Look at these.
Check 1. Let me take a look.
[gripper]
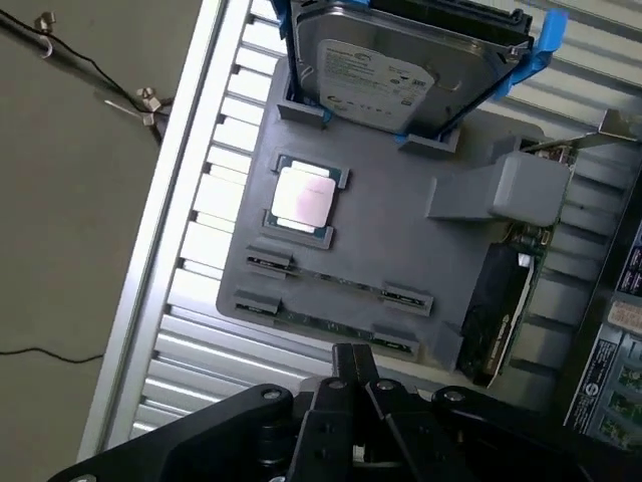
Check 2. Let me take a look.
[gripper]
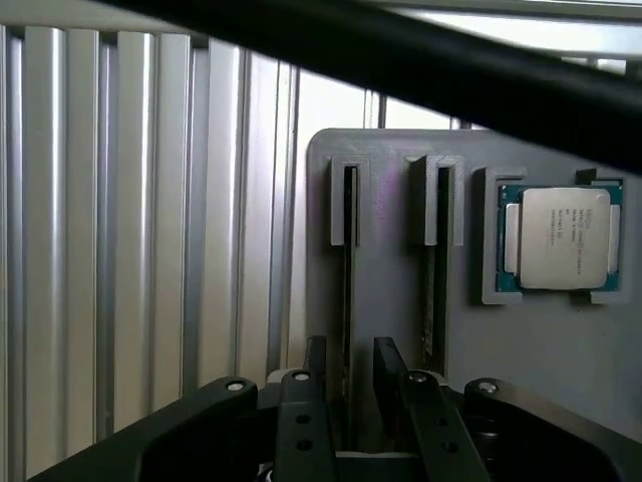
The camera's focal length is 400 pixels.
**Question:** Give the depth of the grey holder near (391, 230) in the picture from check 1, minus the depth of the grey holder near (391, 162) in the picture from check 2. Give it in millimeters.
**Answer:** 138

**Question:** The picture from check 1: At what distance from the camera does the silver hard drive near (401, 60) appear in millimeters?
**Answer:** 184

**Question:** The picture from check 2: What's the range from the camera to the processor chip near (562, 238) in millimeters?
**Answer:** 162

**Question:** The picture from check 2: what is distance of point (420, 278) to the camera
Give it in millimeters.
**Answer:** 176

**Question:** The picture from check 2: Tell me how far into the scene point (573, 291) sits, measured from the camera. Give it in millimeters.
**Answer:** 178

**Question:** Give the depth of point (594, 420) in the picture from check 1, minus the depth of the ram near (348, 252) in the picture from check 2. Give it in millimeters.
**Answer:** 148

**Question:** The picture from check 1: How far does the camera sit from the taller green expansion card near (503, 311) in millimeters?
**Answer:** 243

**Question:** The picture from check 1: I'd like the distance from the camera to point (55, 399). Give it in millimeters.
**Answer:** 1238

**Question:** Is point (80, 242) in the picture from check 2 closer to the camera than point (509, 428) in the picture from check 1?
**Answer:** No

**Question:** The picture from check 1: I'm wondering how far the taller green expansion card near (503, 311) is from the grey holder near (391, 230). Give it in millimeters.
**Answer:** 104

